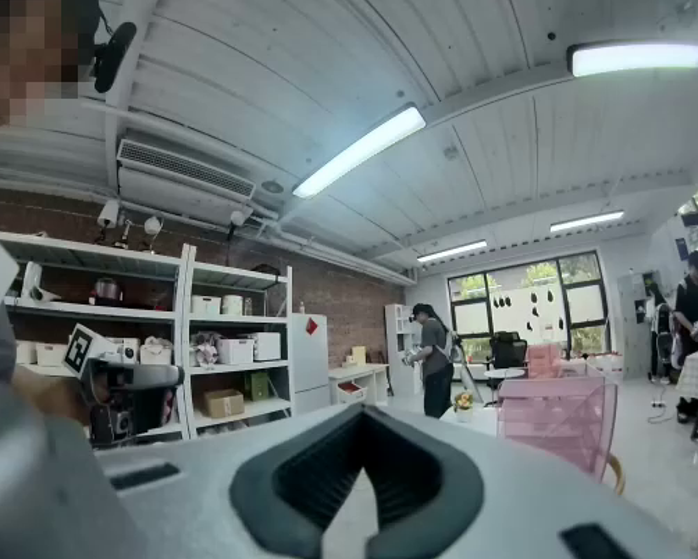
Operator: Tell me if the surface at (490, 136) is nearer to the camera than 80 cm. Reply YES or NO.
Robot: NO.
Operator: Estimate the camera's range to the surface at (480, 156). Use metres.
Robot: Depth: 1.838 m.
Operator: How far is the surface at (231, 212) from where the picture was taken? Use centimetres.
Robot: The depth is 217.6 cm.
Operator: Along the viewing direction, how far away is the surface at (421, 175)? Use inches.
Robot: Around 88.0 in.
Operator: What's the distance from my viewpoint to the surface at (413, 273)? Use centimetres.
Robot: The surface at (413, 273) sits about 550.2 cm away.
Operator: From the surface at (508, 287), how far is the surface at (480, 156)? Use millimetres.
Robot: I'd say 3702 mm.
